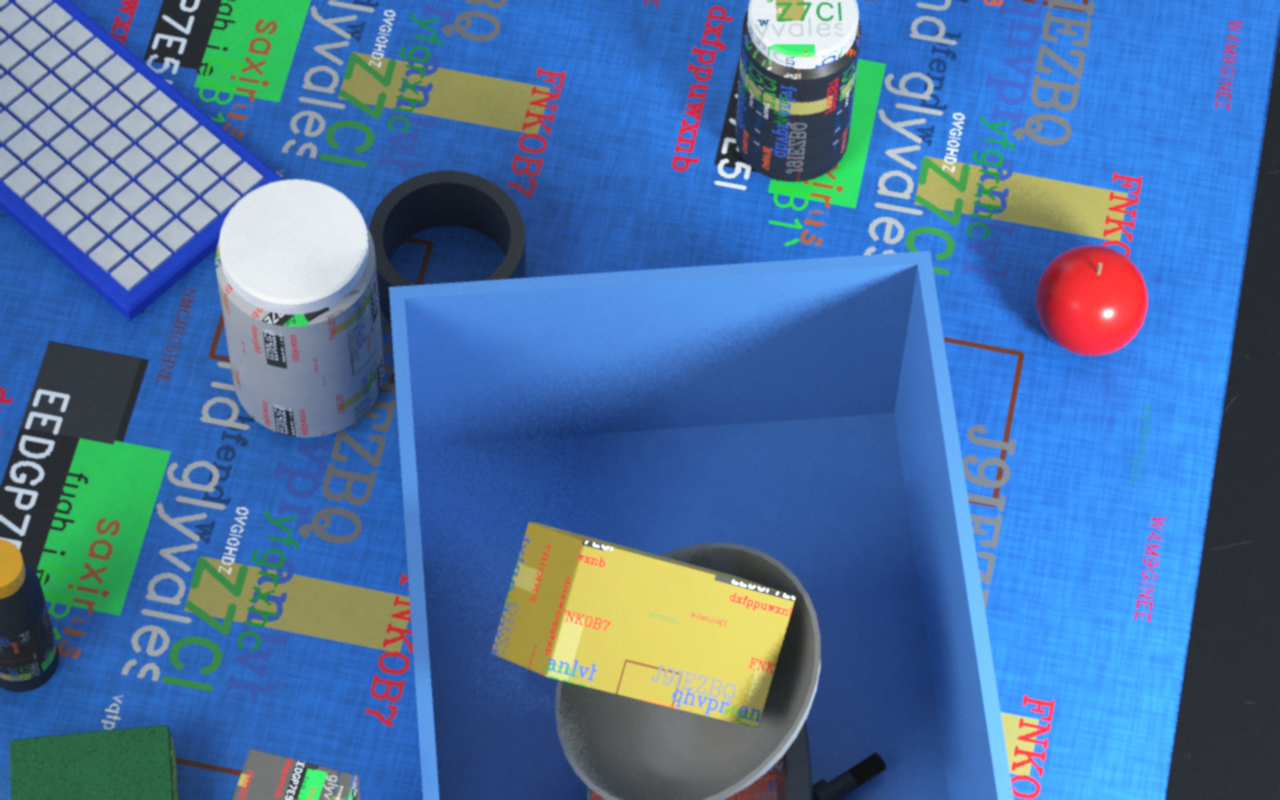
The box at (642,625) is how far from the camera? Measure in centimetres. Roughly is fine. Say it as you would aloud.
One hundred ninety-one centimetres
Camera-to-bolt at (849,779) range? Measure in centimetres. Roughly is fine. Say it as you would aloud.
Two hundred six centimetres
Tell me the distance from the viewpoint to the jar at (300,308). Measure in centimetres. Roughly is fine. Say it as you would aloud.
Two hundred six centimetres
